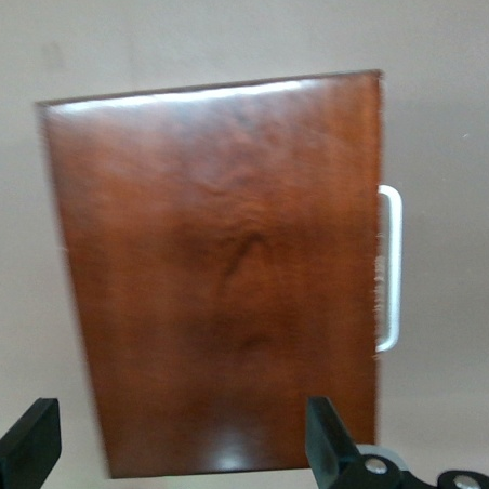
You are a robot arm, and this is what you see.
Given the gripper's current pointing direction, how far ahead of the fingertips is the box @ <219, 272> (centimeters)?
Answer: 18.1
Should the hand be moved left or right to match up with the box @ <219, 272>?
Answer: right
